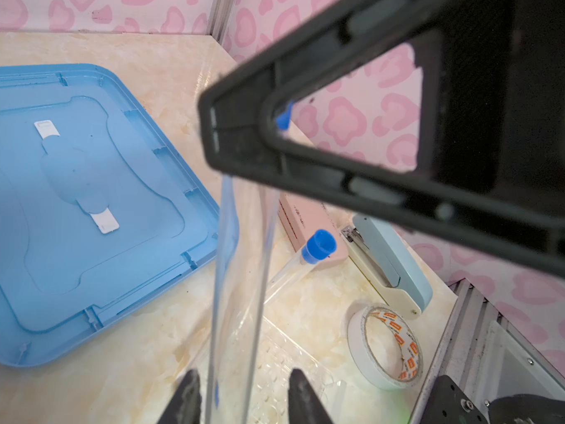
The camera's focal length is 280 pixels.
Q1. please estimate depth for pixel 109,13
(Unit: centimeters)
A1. 48.5 cm.

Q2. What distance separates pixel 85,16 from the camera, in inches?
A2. The camera is 18.0 in from pixel 85,16.

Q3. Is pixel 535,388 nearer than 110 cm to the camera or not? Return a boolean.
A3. True

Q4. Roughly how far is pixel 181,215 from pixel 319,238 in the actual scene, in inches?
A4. I'd say 8.1 in.

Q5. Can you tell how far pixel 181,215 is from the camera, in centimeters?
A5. Depth: 32.4 cm.

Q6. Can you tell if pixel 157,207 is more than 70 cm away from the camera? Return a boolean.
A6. False

